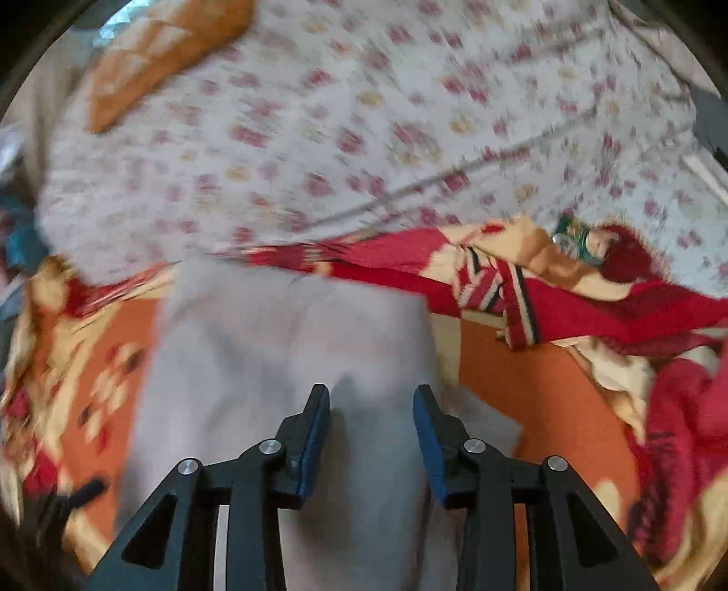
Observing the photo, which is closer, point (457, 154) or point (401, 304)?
point (401, 304)

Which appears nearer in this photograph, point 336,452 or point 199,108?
point 336,452

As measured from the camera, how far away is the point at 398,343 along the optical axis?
0.14 meters

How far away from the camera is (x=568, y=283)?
19.7 cm

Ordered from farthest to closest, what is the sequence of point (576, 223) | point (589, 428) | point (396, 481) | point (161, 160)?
1. point (161, 160)
2. point (576, 223)
3. point (589, 428)
4. point (396, 481)

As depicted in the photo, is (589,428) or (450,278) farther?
(450,278)

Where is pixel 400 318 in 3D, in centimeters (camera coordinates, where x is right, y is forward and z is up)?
(1.9, 15.4, 0.2)

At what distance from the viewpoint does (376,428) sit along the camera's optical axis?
117 millimetres

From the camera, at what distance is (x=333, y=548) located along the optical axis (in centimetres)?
8.4

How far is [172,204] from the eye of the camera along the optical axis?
30.9 cm

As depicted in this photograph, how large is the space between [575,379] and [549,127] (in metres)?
0.27

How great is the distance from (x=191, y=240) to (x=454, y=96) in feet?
1.25

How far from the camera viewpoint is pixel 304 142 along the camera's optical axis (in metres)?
0.26

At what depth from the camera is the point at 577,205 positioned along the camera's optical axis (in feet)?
0.79

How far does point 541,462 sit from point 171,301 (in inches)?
10.49

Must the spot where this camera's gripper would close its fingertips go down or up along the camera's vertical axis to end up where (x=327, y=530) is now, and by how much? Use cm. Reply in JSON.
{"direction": "down", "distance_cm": 4.7}

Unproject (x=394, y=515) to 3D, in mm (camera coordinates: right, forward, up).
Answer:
(11, 93, -78)

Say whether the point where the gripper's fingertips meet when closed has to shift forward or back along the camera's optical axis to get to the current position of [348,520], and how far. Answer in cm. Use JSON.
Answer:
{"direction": "back", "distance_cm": 3.8}

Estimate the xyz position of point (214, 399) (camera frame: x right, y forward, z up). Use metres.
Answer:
(-0.080, 0.129, -0.041)

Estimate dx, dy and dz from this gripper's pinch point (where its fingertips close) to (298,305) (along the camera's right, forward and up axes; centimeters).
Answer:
(-4.1, 3.4, 4.6)

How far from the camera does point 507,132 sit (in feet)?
0.72

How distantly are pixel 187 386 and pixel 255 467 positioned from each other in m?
0.10

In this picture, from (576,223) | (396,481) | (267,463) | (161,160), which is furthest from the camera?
(161,160)

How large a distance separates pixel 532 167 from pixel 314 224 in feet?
0.84

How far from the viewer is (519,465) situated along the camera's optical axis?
0.07 metres

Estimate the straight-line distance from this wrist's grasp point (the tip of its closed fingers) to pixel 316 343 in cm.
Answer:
4.1
